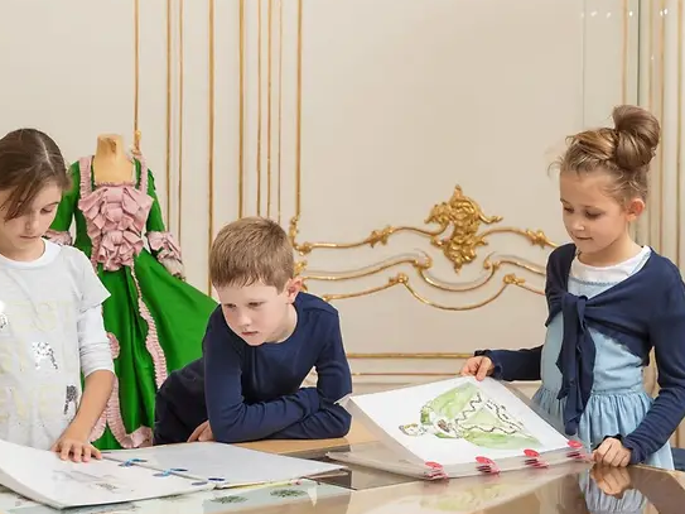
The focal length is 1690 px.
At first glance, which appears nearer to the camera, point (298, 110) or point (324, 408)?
point (324, 408)

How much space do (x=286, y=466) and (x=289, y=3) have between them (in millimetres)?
3377

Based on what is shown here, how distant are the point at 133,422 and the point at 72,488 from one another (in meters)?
2.30

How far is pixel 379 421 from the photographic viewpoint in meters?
2.47

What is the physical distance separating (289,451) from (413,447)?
0.26 meters

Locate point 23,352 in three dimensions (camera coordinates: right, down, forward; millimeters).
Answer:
(-595, 179, 3165)

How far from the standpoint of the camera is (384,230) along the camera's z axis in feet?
18.6

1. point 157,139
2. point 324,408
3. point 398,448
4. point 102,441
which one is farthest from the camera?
point 157,139

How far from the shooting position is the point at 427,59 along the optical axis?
5683mm

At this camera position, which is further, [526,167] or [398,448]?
[526,167]

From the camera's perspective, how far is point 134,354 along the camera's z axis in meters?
4.50

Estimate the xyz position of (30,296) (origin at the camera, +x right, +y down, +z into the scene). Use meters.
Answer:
(-0.59, 0.07, 3.19)

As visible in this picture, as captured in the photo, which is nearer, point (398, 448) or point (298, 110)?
point (398, 448)

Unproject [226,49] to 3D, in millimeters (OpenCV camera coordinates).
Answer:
(-381, -681, 5543)

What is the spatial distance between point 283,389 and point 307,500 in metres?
0.94

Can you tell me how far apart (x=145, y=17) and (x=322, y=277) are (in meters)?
1.03

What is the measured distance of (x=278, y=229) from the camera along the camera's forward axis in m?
2.92

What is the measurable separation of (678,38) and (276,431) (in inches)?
57.1

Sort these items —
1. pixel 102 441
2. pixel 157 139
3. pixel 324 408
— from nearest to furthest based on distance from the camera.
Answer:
pixel 324 408 → pixel 102 441 → pixel 157 139

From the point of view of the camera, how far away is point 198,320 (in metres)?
4.61

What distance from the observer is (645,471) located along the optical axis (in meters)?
2.45

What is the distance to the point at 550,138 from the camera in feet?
18.8

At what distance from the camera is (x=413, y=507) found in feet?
7.02
